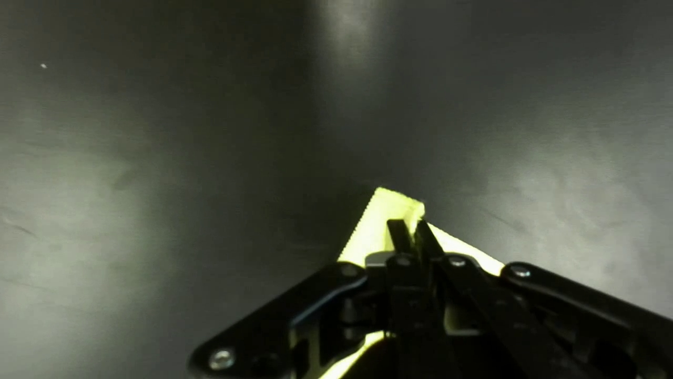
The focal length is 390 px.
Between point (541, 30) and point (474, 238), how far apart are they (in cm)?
10.9

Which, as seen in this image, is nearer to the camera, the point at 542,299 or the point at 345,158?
the point at 542,299

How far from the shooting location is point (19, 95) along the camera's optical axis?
0.19 m

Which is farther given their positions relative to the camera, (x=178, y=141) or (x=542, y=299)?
(x=178, y=141)

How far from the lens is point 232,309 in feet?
0.65

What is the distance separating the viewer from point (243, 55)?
0.19m

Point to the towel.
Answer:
(384, 207)

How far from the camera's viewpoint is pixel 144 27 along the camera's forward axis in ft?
0.62

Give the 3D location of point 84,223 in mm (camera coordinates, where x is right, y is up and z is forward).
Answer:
(-129, -16, 196)

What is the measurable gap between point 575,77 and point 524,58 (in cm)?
2.7

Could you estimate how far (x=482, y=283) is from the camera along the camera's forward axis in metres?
0.11

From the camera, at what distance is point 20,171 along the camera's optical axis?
19.3cm

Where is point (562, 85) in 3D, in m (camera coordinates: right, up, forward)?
(0.113, 0.054, 0.195)

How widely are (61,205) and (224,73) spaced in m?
0.11

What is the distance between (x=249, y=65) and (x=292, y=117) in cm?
3.3

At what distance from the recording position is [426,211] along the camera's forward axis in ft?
0.65

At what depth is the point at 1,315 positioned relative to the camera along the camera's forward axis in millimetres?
198
